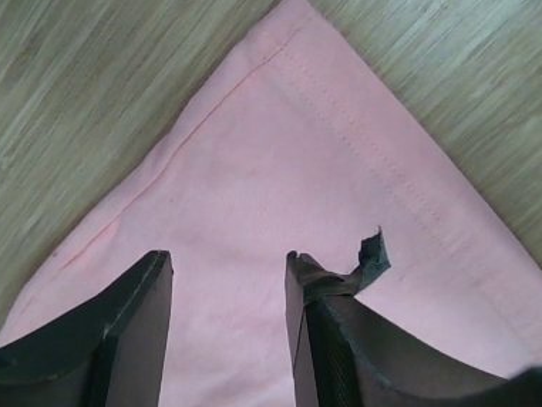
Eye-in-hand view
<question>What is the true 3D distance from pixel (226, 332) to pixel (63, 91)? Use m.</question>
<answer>0.125 meters</answer>
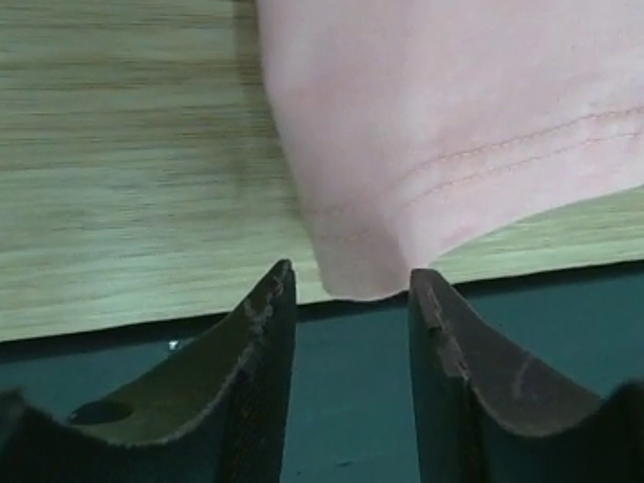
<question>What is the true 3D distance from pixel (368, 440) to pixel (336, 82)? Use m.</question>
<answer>0.117 meters</answer>
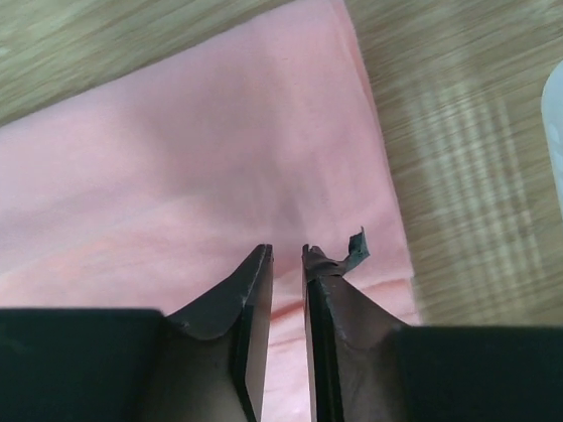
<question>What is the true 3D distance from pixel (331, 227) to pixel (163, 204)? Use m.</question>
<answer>0.066 meters</answer>
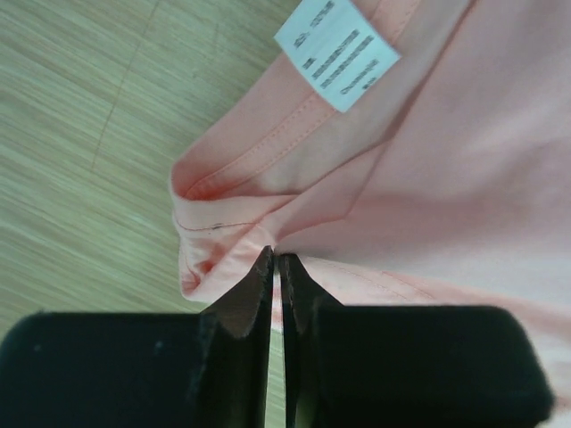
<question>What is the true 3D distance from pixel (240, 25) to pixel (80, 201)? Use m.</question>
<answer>0.120 meters</answer>
